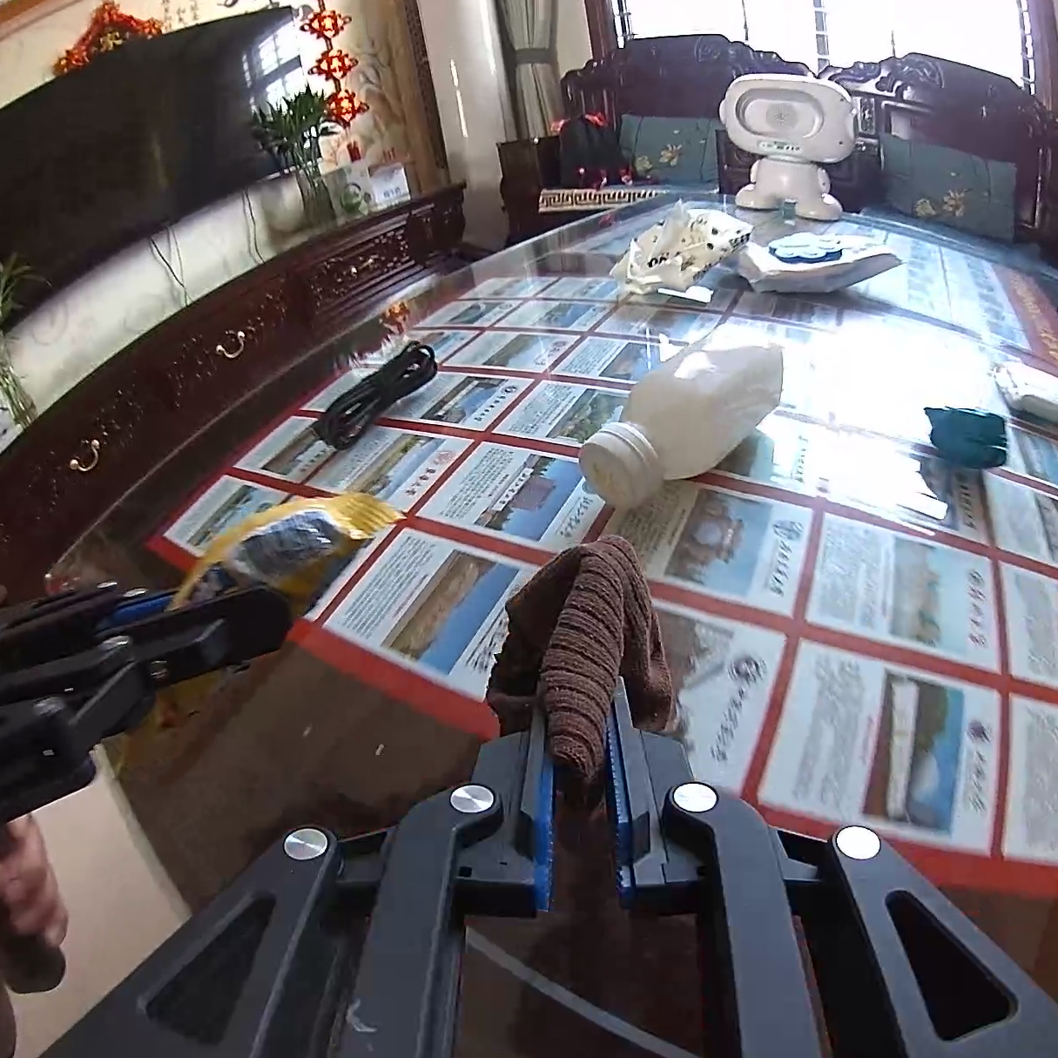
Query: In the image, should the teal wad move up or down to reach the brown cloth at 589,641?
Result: down
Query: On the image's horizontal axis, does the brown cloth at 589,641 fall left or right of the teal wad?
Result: left
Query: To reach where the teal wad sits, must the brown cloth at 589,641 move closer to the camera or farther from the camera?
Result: farther
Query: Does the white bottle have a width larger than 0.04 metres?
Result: yes
